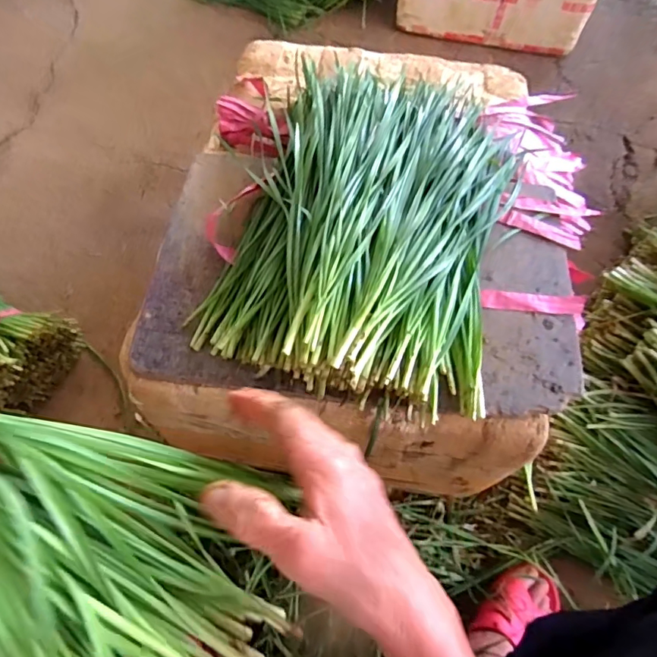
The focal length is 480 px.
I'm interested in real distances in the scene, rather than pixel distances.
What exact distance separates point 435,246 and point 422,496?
38.8cm

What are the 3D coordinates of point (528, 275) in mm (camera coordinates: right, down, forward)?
(211, -56, 503)

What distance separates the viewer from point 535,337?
18.51 inches

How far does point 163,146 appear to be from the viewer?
1010 millimetres

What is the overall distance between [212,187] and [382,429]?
0.334 meters

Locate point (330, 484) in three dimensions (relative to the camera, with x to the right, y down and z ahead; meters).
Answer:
(0.001, 0.078, 0.240)

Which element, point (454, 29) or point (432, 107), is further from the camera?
point (454, 29)

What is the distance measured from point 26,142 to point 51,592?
106.7 centimetres

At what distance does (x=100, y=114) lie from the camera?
3.464ft

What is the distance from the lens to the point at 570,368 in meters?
0.456

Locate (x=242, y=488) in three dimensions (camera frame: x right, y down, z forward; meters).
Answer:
(-0.043, 0.080, 0.240)

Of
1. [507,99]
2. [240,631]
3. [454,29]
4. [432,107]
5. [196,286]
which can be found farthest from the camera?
[454,29]

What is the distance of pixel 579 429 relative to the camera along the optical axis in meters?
0.607

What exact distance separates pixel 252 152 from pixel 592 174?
76.9 centimetres

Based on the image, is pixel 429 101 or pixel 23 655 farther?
pixel 429 101

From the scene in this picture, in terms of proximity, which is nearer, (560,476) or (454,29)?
(560,476)

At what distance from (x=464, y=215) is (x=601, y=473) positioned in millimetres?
381

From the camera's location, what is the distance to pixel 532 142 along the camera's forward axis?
1.978 ft

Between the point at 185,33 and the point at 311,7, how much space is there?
0.317 meters

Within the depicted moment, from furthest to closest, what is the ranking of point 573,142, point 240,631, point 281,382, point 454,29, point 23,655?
1. point 454,29
2. point 573,142
3. point 281,382
4. point 240,631
5. point 23,655

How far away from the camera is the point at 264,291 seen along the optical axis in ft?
1.430

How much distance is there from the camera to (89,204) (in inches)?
36.74

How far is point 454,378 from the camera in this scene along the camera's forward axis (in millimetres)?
442
